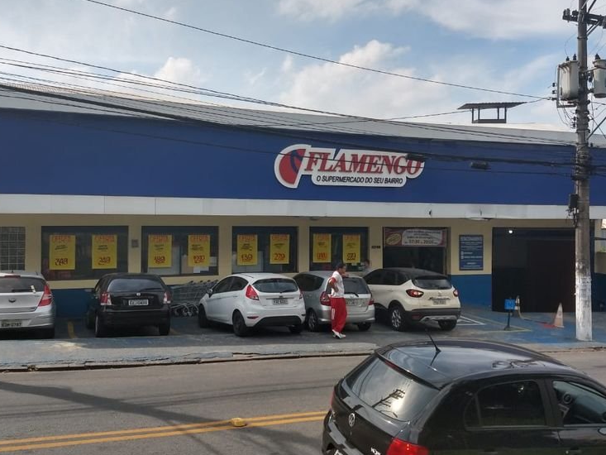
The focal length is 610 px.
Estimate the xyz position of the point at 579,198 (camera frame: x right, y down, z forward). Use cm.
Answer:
(759, -81, 1645)

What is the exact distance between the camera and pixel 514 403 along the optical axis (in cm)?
478

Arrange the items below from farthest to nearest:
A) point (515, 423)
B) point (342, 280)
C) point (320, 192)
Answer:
point (320, 192), point (342, 280), point (515, 423)

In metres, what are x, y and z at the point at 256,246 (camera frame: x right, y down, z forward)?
(-1.46, 0.62, 19.49)

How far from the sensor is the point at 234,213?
17.4 metres

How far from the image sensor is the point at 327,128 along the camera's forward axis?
1829 cm

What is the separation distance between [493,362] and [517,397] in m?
0.36

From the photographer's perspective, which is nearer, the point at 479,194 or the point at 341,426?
the point at 341,426

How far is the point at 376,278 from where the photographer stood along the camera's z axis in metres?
17.3

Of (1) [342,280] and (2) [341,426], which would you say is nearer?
(2) [341,426]

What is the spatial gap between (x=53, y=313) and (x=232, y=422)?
747cm

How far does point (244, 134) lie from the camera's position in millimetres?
17673

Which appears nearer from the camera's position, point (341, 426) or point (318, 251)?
point (341, 426)

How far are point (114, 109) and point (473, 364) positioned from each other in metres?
13.3

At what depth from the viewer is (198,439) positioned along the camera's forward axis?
22.5ft

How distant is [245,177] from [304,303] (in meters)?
4.34

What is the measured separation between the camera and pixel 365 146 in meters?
18.7

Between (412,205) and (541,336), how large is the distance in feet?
17.8

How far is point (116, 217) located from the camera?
58.4 feet

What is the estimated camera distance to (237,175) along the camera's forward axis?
57.5 ft

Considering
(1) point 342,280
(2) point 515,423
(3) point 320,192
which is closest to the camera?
(2) point 515,423

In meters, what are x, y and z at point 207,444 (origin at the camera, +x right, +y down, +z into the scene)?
(-1.04, 2.36, 6.69)

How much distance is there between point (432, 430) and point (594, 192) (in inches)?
774
